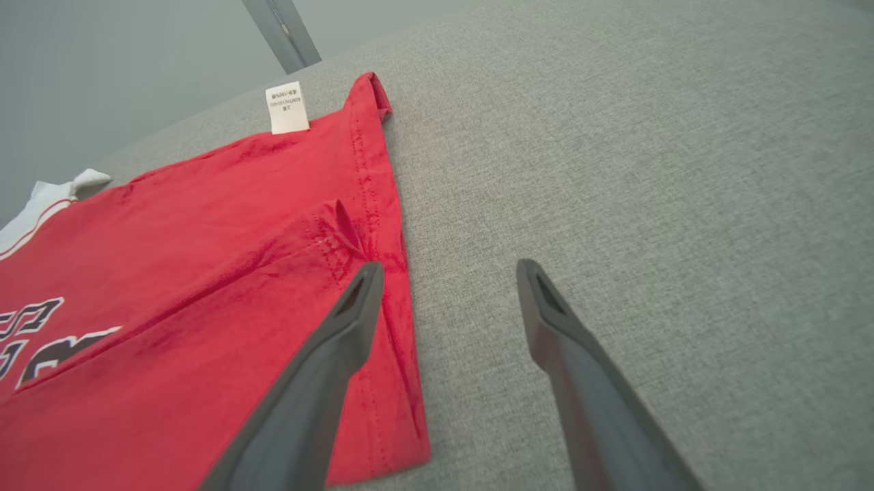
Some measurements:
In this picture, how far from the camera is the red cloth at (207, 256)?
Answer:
Approximately 17.9 centimetres.
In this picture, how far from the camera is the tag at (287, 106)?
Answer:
Approximately 22.7 centimetres.
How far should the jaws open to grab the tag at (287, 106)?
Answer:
Something like 2.5 centimetres.
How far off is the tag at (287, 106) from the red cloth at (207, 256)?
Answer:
roughly 11.3 centimetres
